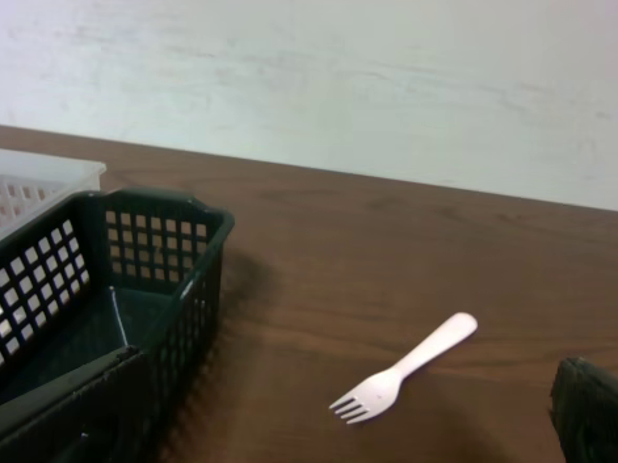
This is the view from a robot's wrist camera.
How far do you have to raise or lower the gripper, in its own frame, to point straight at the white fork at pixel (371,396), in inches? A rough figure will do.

Down: 6 in

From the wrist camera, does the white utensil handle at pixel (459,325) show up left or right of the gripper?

Right

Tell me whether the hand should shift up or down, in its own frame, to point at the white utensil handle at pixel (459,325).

Down

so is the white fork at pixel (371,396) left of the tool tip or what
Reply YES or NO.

NO

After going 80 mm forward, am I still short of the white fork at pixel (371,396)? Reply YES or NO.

YES

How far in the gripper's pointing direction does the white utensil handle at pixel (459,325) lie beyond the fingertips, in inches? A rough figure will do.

~9 in

